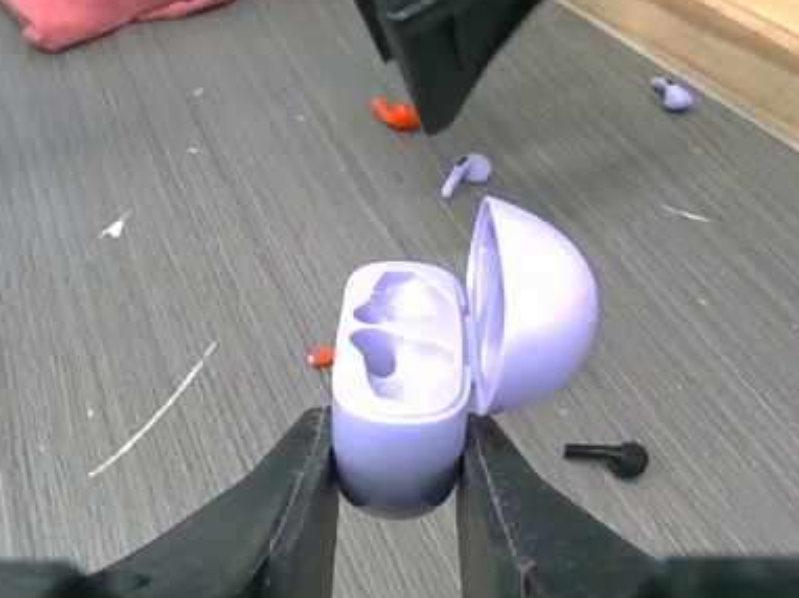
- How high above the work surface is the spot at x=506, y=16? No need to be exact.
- Measured up from the work surface, the spot at x=506, y=16 is at 12 centimeters.
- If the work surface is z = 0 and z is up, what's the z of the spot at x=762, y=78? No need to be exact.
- Measured up from the work surface, the spot at x=762, y=78 is at 3 centimeters.
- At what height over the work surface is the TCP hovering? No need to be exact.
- The tool tip's height over the work surface is 16 centimeters.
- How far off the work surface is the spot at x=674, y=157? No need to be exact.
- The spot at x=674, y=157 is 0 centimeters above the work surface.
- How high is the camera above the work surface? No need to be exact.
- The camera is 29 centimeters above the work surface.
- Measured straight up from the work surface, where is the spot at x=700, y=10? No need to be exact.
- Measured up from the work surface, the spot at x=700, y=10 is at 5 centimeters.
